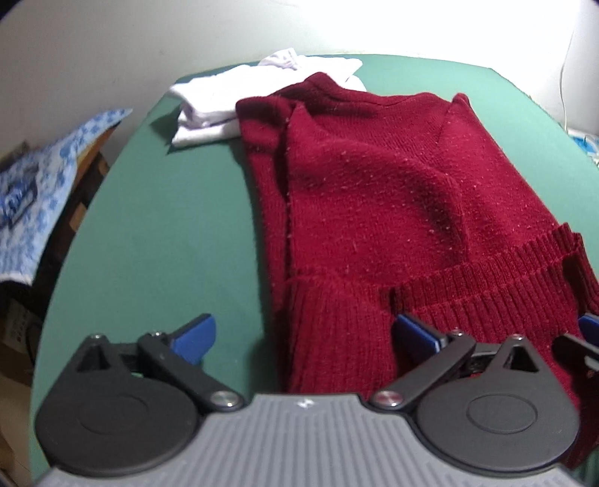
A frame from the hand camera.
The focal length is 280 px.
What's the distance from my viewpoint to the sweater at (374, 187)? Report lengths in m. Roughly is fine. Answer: 0.20
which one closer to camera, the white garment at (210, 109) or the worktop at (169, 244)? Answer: worktop
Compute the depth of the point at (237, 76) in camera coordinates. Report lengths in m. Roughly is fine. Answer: 0.33
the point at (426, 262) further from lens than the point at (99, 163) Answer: No.
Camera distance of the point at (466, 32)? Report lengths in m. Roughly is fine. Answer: 0.44
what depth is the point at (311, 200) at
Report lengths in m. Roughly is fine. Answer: 0.20
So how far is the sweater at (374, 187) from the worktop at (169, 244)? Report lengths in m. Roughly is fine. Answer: 0.17
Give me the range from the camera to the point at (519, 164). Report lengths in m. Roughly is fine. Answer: 0.26
